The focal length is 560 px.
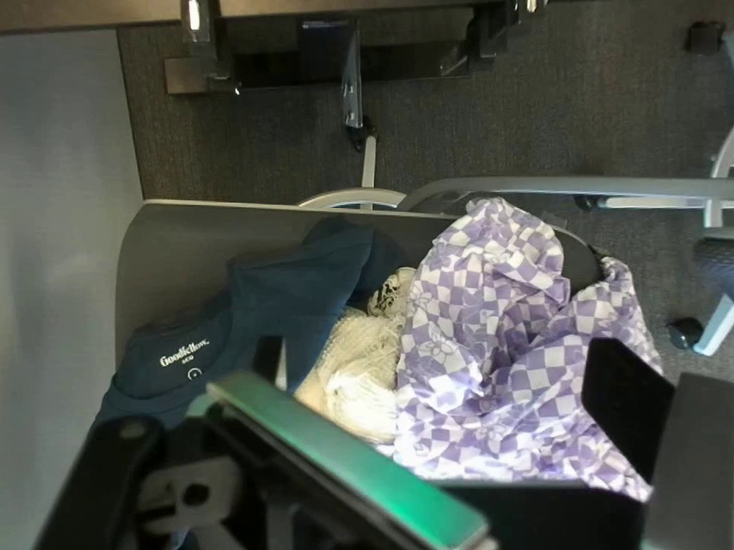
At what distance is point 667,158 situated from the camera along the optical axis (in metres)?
1.301

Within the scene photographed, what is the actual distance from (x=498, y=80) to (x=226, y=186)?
635mm

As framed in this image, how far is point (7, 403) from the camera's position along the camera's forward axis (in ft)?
1.975

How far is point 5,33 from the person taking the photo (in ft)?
1.378

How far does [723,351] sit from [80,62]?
4.939 feet

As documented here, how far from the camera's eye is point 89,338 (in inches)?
32.73

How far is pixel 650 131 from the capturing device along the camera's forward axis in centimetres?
128.5

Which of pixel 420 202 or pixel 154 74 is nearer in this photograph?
pixel 420 202

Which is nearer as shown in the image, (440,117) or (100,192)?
(100,192)

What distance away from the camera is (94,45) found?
1.006 meters

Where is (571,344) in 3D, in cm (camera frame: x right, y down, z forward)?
(15.8, 5.4, 44.8)

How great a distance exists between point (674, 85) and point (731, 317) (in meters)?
0.523

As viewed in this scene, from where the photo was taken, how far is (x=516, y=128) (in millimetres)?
1255

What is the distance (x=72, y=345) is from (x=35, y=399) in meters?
0.124

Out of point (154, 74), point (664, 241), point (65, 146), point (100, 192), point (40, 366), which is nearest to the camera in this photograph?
point (40, 366)

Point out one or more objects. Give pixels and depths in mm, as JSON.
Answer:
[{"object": "navy shirt", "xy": [298, 298], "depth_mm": 417}, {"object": "cream cloth", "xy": [355, 367], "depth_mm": 434}, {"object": "chair seat", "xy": [168, 252], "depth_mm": 473}, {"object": "purple-and-white checked shirt", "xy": [489, 359], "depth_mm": 463}]

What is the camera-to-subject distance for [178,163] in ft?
3.958

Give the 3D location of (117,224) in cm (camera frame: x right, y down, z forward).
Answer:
(-46.5, -9.5, 101.6)
